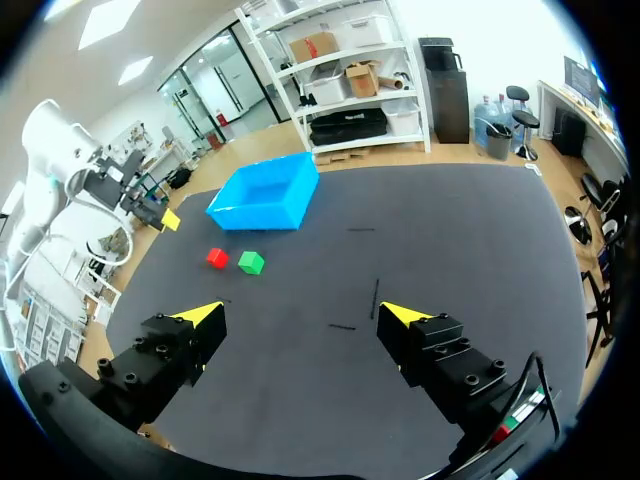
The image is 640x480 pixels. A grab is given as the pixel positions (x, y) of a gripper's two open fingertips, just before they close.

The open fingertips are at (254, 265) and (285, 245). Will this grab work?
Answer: No

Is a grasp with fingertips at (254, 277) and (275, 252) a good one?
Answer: No

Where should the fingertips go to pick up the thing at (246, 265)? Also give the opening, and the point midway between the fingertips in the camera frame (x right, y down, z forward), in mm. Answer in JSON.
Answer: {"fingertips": [[245, 279], [264, 253]], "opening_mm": 60, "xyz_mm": [-97, 59, 371]}

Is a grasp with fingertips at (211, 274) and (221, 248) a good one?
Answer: Yes

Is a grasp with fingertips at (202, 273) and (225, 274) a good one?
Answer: No

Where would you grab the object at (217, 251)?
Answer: [[208, 274], [226, 245]]

